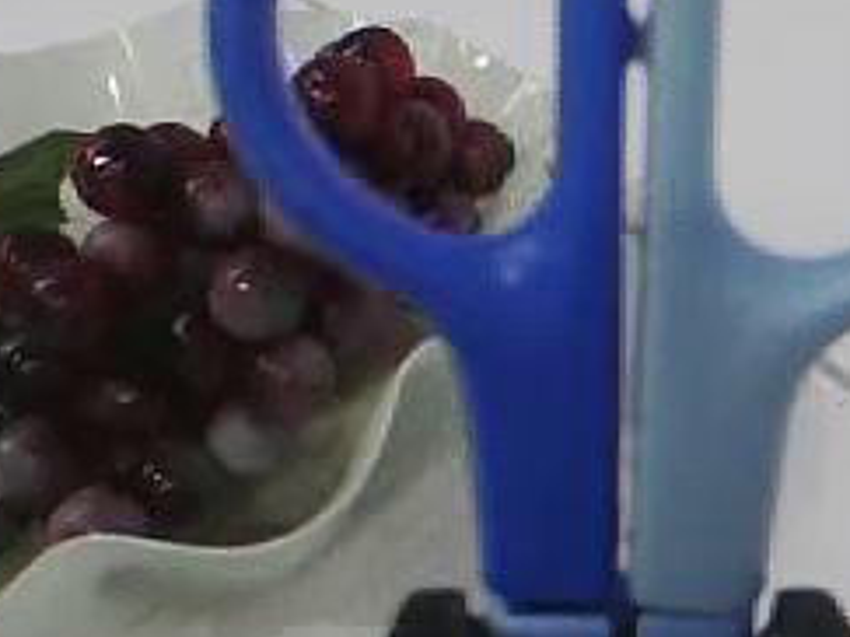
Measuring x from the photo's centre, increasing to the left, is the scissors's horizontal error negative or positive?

negative

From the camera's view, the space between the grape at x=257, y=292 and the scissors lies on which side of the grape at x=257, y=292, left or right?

right

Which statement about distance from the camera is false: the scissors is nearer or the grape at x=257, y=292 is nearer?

the grape is nearer

